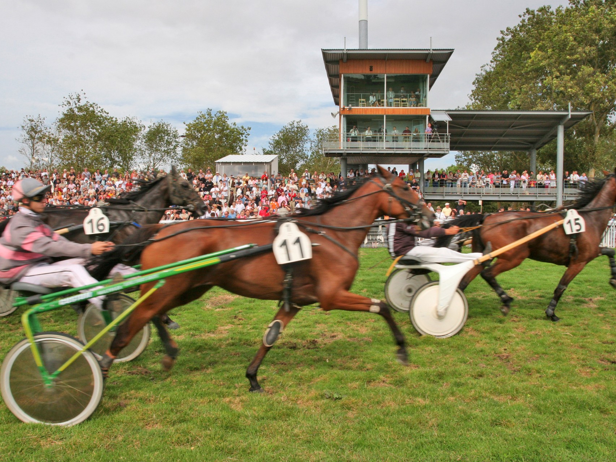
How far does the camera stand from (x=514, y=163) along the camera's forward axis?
4194 cm

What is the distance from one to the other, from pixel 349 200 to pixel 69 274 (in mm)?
2871

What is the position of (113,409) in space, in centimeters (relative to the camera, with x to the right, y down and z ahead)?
(-170, 156, 394)

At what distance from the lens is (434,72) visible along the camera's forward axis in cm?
2865

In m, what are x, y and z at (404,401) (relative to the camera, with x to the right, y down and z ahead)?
(0.87, 1.54, 4.06)

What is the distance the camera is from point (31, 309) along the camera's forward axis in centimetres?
382

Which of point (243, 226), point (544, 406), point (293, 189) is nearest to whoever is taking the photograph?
point (544, 406)

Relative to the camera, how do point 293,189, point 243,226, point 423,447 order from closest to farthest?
point 423,447
point 243,226
point 293,189

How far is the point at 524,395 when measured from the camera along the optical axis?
13.7 feet

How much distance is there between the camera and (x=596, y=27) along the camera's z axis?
29347 millimetres

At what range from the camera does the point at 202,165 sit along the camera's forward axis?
39.2m

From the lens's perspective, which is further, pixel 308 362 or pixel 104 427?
pixel 308 362

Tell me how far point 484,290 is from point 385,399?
5516 mm

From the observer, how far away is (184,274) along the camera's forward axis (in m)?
4.12

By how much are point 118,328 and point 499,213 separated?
597 cm

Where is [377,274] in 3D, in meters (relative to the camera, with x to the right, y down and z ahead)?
(1.64, 1.01, 10.63)

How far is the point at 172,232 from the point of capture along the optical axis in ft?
14.5

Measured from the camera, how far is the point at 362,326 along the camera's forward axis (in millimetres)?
6628

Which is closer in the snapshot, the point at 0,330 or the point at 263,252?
the point at 263,252

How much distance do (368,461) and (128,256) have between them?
3.10 m

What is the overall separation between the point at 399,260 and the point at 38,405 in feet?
15.0

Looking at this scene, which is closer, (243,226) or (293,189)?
(243,226)

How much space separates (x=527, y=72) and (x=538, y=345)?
34.1m
